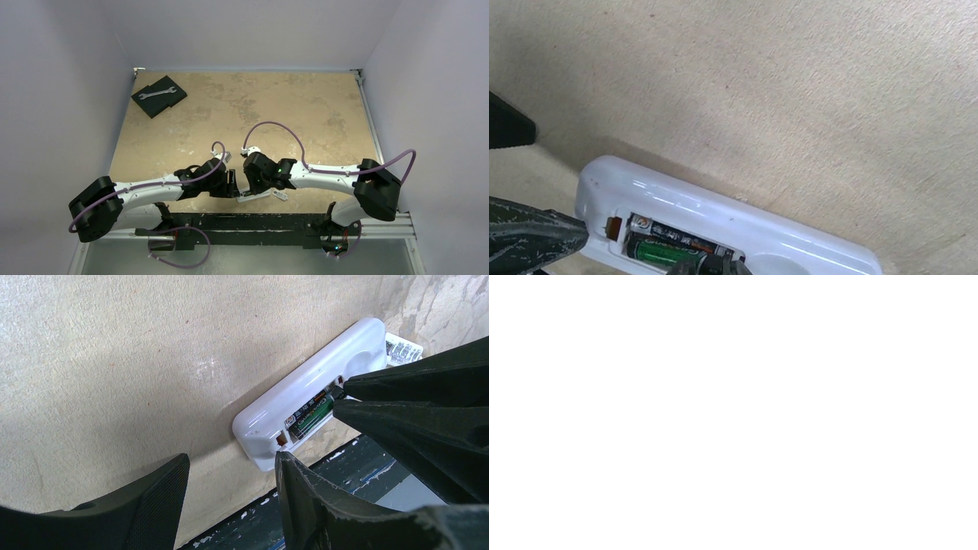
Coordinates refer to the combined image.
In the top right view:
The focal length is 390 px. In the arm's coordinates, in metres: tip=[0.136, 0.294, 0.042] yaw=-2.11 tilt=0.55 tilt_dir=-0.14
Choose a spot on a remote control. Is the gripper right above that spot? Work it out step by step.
Remote control: pixel (794, 255)
Where the gripper would land: (716, 249)
Error right in the image ≈ 0.031 m
Error up in the image ≈ 0.000 m
Image right, in the arm's axes = (cos(yaw), sin(yaw)) = (cos(-2.11), sin(-2.11)) = (-0.513, -0.858)
Image up, in the arm's axes = (-sin(yaw), cos(yaw)) = (0.858, -0.513)
Move = error right × image right + error up × image up = 0.031 × (-0.513, -0.858) + 0.000 × (0.858, -0.513) = (-0.016, -0.027) m
Goal = tip + move = (0.136, 0.294) + (-0.016, -0.027) = (0.120, 0.267) m
Length of the move = √((-0.016)² + (-0.027)²) = 0.031 m
Lined up (within 0.02 m)? 0.031 ≥ 0.02, so no
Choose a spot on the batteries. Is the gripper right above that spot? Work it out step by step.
Batteries: pixel (673, 241)
Where the gripper would land: (716, 249)
Error right in the image ≈ -0.018 m
Error up in the image ≈ 0.001 m
Image right, in the arm's axes = (cos(yaw), sin(yaw)) = (cos(-2.11), sin(-2.11)) = (-0.513, -0.858)
Image up, in the arm's axes = (-sin(yaw), cos(yaw)) = (0.858, -0.513)
Move = error right × image right + error up × image up = -0.018 × (-0.513, -0.858) + 0.001 × (0.858, -0.513) = (0.010, 0.015) m
Goal = tip + move = (0.136, 0.294) + (0.010, 0.015) = (0.146, 0.309) m
Length of the move = √(0.010² + 0.015²) = 0.018 m
Lined up (within 0.02 m)? 0.018 < 0.02, so yes
